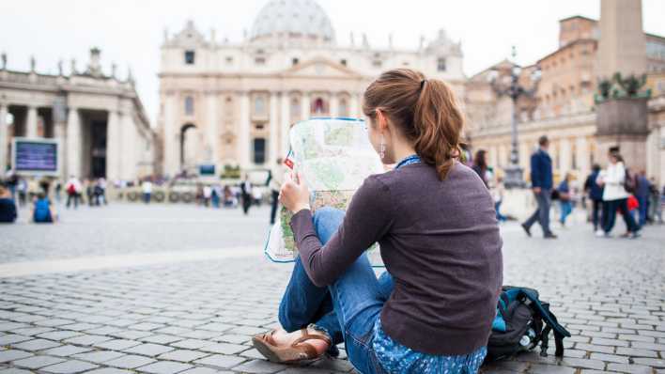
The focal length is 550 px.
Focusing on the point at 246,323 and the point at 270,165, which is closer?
the point at 246,323

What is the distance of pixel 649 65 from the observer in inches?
2162

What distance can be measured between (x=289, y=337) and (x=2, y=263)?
5.30 meters

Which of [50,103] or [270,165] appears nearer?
[50,103]

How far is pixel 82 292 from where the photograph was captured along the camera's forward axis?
4879mm

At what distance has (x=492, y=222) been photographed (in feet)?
6.88

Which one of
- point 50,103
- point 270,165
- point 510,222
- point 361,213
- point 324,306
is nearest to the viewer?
point 361,213

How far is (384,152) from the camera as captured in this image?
220 centimetres

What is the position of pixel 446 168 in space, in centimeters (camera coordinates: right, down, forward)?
(41, -7, 197)

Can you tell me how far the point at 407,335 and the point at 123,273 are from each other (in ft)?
15.7

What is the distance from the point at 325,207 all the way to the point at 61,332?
6.99 ft

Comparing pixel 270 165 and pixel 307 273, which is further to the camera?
pixel 270 165

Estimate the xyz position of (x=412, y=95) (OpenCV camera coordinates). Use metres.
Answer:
(0.29, -0.33, 2.03)

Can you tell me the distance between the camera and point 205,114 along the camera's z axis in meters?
67.7

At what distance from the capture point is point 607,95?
1661 cm

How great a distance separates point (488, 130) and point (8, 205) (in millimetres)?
50842

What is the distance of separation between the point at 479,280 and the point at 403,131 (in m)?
0.62

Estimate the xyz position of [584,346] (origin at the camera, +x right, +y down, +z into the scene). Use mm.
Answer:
(1521, 960, 3342)

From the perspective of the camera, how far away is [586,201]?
26188mm

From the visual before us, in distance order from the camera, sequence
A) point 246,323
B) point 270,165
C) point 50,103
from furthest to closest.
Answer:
point 270,165 > point 50,103 > point 246,323

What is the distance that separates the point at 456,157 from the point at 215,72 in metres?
68.7

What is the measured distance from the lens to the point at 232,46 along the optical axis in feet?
226

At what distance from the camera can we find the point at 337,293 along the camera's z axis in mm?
2299
